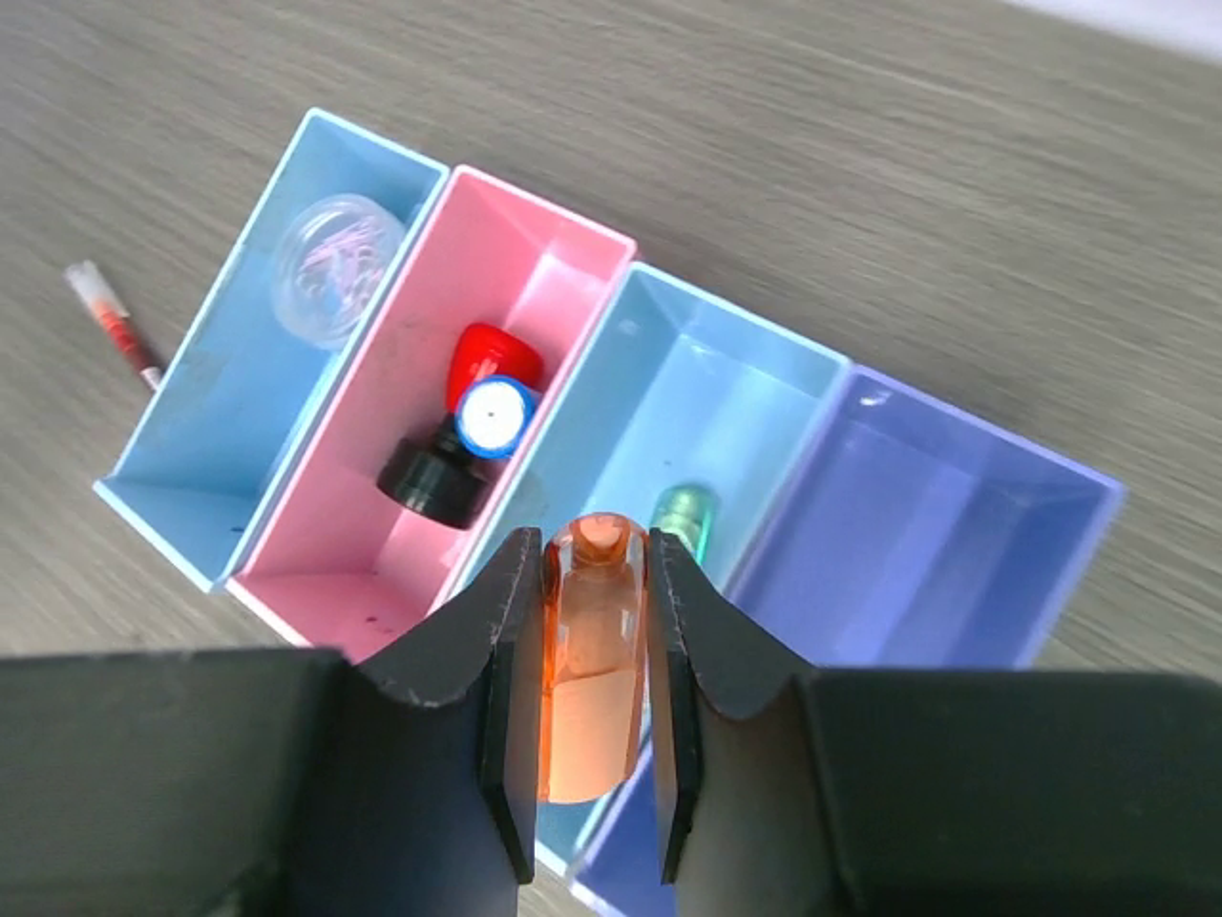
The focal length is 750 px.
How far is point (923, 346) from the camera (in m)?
0.271
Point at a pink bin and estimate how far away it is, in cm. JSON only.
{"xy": [346, 572], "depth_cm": 30.4}
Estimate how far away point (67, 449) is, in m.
0.388
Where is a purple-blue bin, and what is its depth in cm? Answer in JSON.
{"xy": [930, 539], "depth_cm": 25.7}
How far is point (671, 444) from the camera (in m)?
0.288
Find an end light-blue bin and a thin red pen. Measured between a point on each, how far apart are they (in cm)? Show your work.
End light-blue bin: at (197, 478), depth ≈ 30.8 cm
Thin red pen: at (96, 295), depth ≈ 38.5 cm
Offset across the image ≈ 13.4 cm
Depth offset = 38.5 − 30.8 = 7.7 cm
Total distance = √(offset across the image² + depth offset²) = √(13.4² + 7.7²) = 15.5 cm
